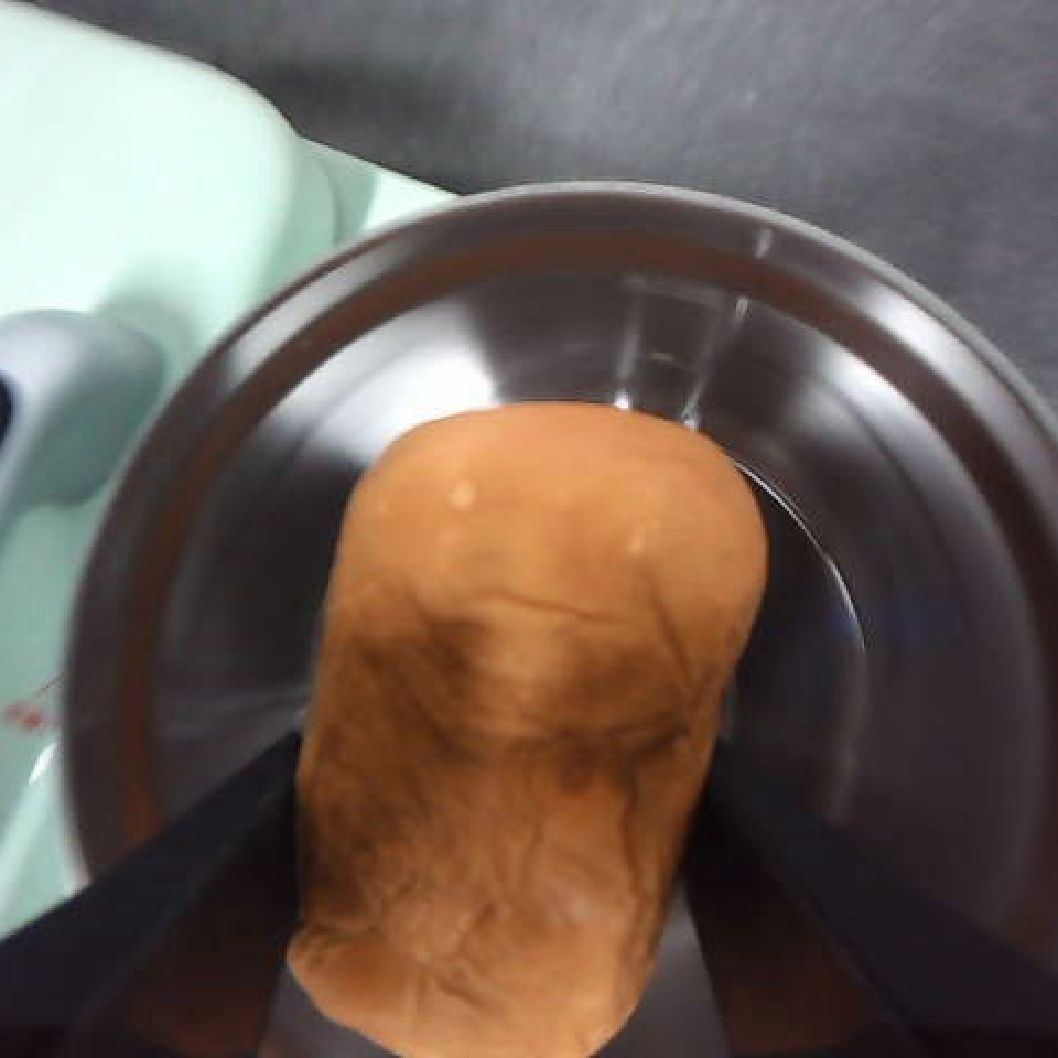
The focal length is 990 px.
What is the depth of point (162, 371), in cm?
19.5
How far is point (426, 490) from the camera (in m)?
0.104
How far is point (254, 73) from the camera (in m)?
0.302
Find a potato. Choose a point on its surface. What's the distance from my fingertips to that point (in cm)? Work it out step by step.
Where the fingertips would meet: pixel (495, 764), depth ≈ 12.3 cm
Potato: pixel (523, 708), depth ≈ 9.8 cm
Ahead = object depth - fingertip depth = 9.8 - 12.3 = -2.5 cm
Right of the fingertips ≈ 0.3 cm
Down from the fingertips ≈ -1.2 cm
Total distance = √(ahead² + right² + down²) = √((-2.5)² + 0.3² + (-1.2)²) = 2.8 cm
